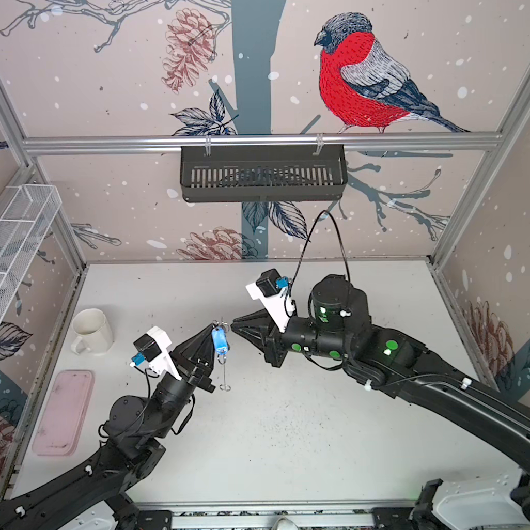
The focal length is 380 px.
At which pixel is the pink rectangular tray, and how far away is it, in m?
(62, 421), 0.889 m
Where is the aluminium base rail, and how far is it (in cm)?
(325, 529), 76.3 cm
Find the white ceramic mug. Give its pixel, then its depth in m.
(90, 326), 1.009 m
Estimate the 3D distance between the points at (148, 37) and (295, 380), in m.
0.868
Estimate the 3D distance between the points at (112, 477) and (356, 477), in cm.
53.3
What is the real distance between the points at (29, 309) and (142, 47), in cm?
72.1
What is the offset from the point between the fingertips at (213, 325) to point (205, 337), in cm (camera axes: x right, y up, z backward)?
-1.3, -1.8, 1.6
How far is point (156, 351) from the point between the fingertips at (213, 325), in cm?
12.1
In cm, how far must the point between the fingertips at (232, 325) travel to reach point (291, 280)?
15.3
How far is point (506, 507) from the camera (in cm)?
50.0
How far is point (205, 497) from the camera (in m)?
0.814
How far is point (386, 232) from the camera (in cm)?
121.4
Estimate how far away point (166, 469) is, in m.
0.837
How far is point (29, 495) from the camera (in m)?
0.482
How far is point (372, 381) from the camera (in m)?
0.499
